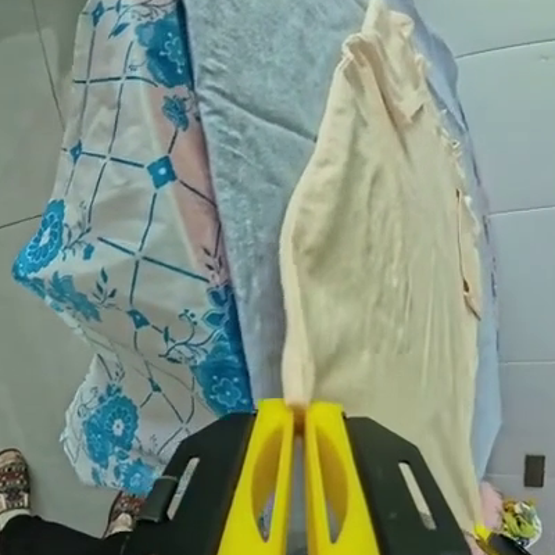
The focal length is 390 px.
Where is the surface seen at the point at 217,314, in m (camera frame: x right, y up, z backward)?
(-0.033, -0.019, -0.213)

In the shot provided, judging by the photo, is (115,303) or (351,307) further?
(351,307)

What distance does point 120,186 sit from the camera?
21.2 centimetres

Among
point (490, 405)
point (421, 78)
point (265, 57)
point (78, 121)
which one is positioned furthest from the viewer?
point (490, 405)

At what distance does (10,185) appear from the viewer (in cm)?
93.5

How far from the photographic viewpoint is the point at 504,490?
1.54 meters

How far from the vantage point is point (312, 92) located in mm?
346

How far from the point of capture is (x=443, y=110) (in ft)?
2.94

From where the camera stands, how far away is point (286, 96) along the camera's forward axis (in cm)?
30.6

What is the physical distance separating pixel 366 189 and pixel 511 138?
124.8cm

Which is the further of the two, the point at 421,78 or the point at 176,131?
the point at 421,78

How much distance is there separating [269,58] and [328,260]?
0.17 meters

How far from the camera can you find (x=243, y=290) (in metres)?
0.22

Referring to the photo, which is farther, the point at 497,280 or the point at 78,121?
the point at 497,280

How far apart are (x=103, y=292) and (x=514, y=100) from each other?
1544 mm

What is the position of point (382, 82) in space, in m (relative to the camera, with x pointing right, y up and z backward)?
(0.130, 0.264, -0.494)

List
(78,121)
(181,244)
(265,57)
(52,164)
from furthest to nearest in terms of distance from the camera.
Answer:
(52,164)
(265,57)
(78,121)
(181,244)

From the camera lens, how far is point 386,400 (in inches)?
13.84

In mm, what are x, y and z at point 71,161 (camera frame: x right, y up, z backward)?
(-134, 85, -246)

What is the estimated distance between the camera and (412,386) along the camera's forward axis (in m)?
0.42

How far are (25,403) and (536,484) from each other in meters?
2.13

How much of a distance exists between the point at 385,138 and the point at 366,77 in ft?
0.25

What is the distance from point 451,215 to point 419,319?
1.128 ft
